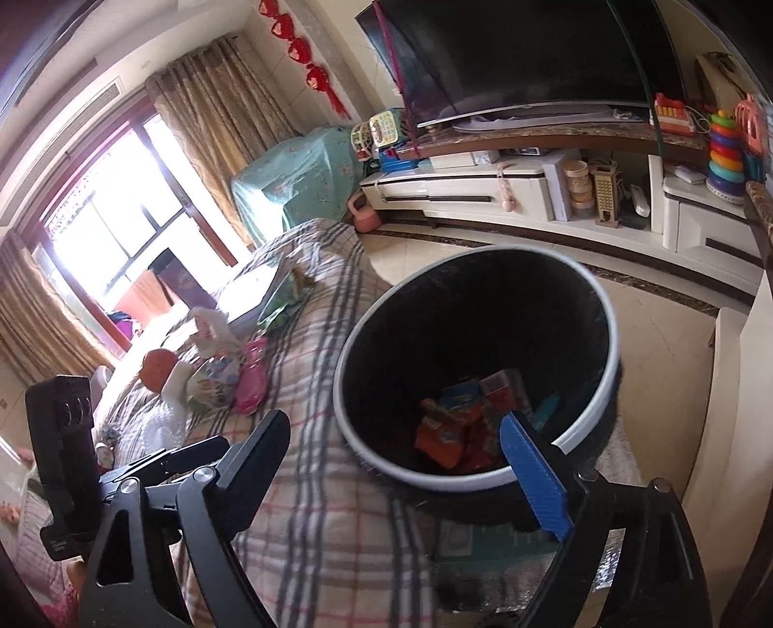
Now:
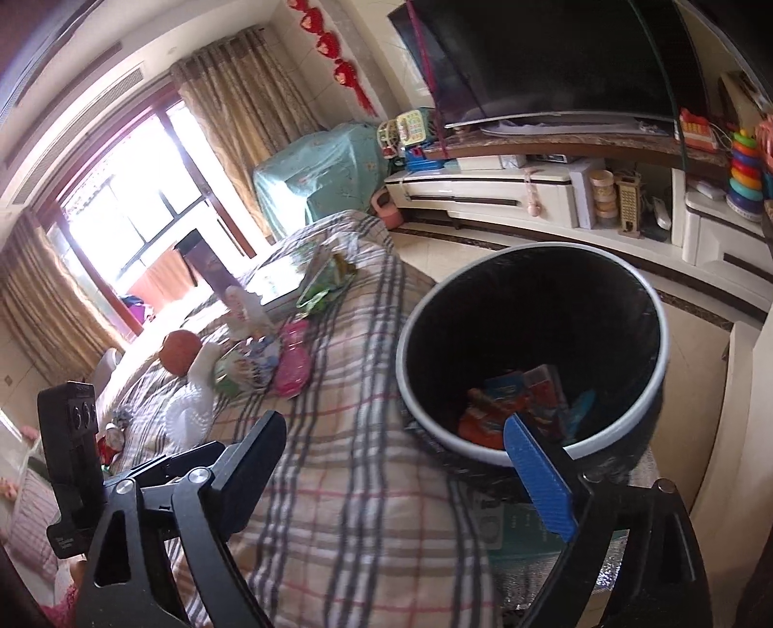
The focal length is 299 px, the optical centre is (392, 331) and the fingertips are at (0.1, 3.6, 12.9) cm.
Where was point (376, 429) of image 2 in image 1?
[317, 446]
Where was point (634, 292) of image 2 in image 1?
[586, 294]
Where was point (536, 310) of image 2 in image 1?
[490, 315]
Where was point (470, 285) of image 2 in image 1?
[417, 294]
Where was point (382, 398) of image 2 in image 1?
[324, 415]
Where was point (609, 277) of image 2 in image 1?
[562, 279]
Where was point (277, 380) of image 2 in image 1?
[237, 398]
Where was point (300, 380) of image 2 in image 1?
[257, 397]
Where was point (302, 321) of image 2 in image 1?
[262, 338]
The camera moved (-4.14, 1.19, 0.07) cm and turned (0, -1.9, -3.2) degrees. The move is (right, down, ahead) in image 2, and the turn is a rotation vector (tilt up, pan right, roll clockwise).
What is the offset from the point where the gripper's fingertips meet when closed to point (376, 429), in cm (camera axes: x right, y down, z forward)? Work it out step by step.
Same point in image 1: (317, 446)
Lens distortion: too large to triangulate
Estimated depth ≈ 20.7 cm
Right of the camera ≈ -1.2 cm
Down from the camera ≈ 7.0 cm
Offset = (right, down, depth) - fingertips = (-1.2, 7.0, 20.7) - (0.1, 3.6, 12.9) = (-1.3, 3.4, 7.8) cm
If I closed now, would that point be between the fingertips? no
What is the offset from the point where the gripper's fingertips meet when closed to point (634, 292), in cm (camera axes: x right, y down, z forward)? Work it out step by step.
Same point in image 1: (586, 294)
Lens distortion: too large to triangulate
Estimated depth ≈ 17.3 cm
Right of the camera ≈ 18.7 cm
Down from the camera ≈ -3.1 cm
Offset = (right, down, depth) - fingertips = (18.7, -3.1, 17.3) - (0.1, 3.6, 12.9) = (18.6, -6.7, 4.4) cm
If I closed now, would that point be between the fingertips? no
